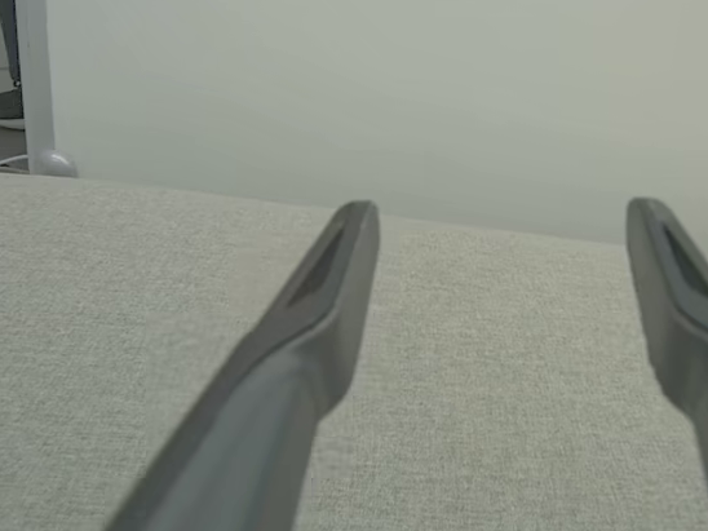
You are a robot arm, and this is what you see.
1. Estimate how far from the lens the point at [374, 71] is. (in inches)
Roughly 25 in from the viewpoint.
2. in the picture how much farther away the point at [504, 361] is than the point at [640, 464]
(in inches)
Looks like 2 in.
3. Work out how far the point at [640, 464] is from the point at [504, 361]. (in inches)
The distance is about 3 in.
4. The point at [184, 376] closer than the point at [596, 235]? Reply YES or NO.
YES
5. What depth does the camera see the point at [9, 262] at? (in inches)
Roughly 15 in.
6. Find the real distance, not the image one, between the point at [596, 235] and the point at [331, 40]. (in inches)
That's roughly 15 in.
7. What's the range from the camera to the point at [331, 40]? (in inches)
About 25 in.
